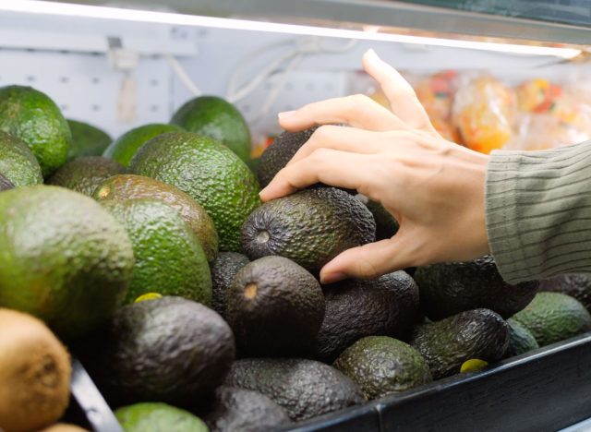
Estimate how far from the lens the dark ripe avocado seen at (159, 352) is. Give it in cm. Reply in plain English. The z-distance from the camera to the dark ripe avocado seen at (159, 352) is 65.5cm.
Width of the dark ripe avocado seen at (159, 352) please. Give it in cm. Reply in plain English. To grasp the dark ripe avocado seen at (159, 352), the gripper must open about 6.4cm.
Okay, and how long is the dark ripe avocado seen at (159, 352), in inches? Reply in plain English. The span of the dark ripe avocado seen at (159, 352) along its longest direction is 3.7in.
